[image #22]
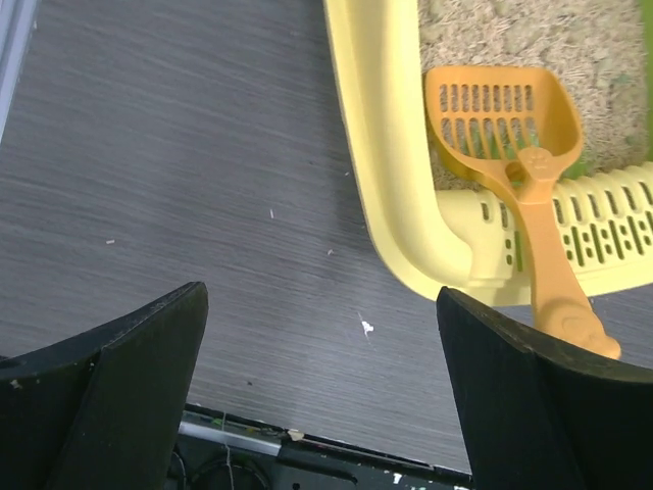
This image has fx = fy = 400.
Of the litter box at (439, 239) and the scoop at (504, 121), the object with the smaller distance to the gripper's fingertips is the litter box.
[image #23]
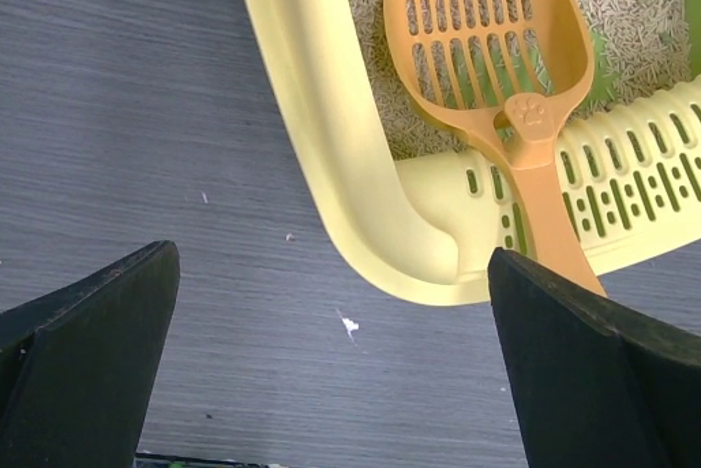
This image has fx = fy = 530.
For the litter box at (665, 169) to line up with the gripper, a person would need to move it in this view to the left.
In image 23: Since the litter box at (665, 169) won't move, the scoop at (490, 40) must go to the right in the image to meet it.
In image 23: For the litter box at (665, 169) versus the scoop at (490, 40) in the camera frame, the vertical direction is down.
